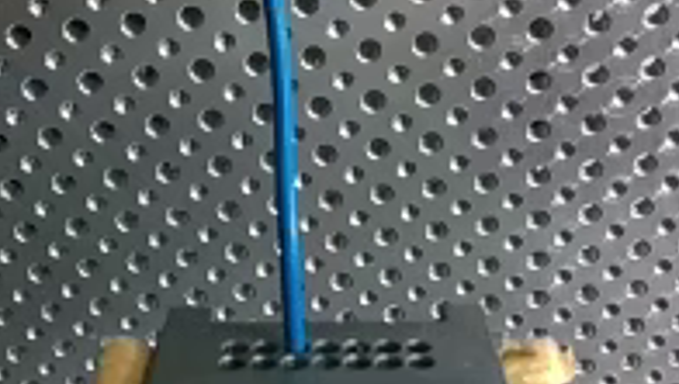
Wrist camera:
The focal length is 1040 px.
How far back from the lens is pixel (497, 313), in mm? 435 millimetres
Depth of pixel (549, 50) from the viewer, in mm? 373 millimetres
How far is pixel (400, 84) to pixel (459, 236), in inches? 2.8 inches
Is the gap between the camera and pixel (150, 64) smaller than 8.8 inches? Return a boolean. false
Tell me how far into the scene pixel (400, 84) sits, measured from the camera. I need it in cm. 37.8 centimetres
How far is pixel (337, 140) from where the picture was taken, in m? 0.388 metres
